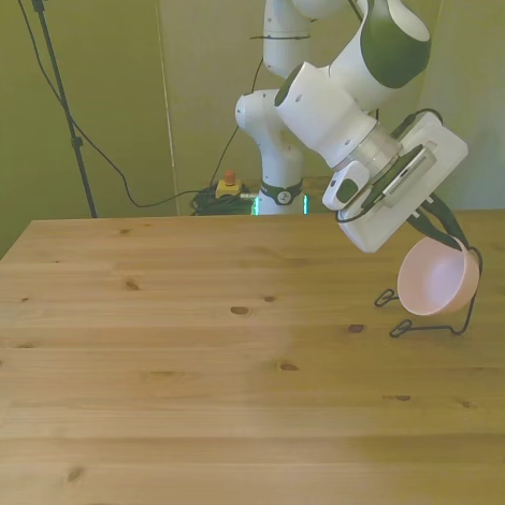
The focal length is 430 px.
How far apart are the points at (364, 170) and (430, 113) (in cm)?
13.0
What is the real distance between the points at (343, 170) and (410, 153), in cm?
9.4
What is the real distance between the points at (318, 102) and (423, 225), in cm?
22.8
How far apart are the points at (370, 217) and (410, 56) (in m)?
0.208
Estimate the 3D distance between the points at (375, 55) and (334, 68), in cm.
7.4
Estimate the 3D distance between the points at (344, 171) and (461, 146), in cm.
16.0
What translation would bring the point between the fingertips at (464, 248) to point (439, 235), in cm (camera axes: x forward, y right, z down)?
-1.2, -4.1, -1.8
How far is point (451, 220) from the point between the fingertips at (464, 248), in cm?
5.0
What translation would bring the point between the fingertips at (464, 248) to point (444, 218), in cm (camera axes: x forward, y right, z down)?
-1.5, -3.7, -4.2
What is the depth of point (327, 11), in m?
0.705
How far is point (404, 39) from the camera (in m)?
0.520
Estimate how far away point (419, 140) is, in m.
0.575
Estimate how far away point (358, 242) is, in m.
0.595
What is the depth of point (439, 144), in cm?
57.5
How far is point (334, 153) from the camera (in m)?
0.573
